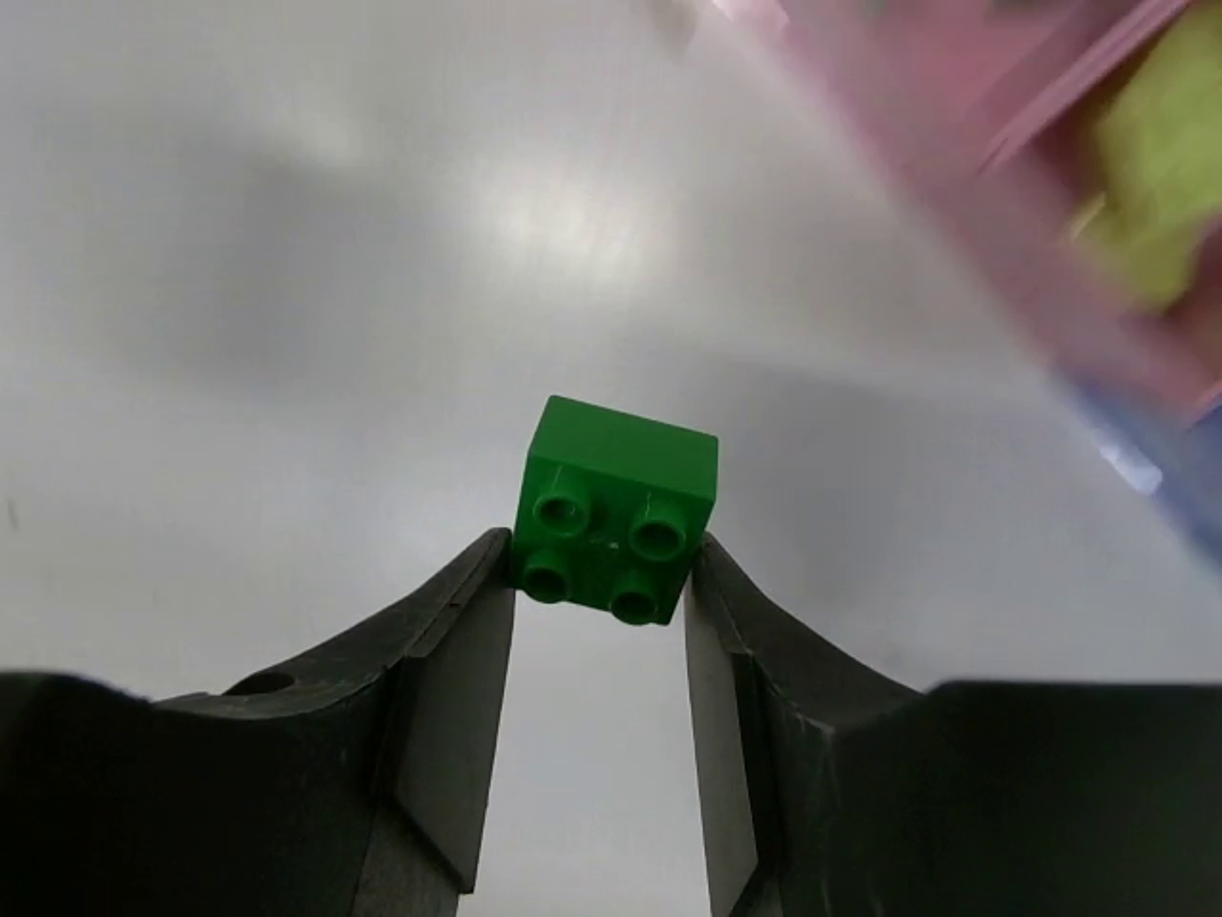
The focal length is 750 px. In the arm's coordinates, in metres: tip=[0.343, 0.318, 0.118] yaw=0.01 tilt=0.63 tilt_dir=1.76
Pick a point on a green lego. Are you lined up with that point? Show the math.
Green lego: at (617, 497)
Spot straight below the gripper: (598, 549)
Gap right in the picture ≈ 0.007 m
Gap up in the picture ≈ 0.018 m
Picture right, in the arm's axes = (cos(yaw), sin(yaw)) = (cos(0.01), sin(0.01)) = (1.000, 0.010)
Picture up, in the arm's axes = (-sin(yaw), cos(yaw)) = (-0.010, 1.000)
Move = gap right × picture right + gap up × picture up = 0.007 × (1.000, 0.010) + 0.018 × (-0.010, 1.000) = (0.007, 0.018) m
New position = tip + move = (0.343, 0.318) + (0.007, 0.018) = (0.350, 0.336) m
Distance to move = √(0.007² + 0.018²) = 0.019 m
Lined up (within 0.02 m)? 0.019 < 0.02, so yes
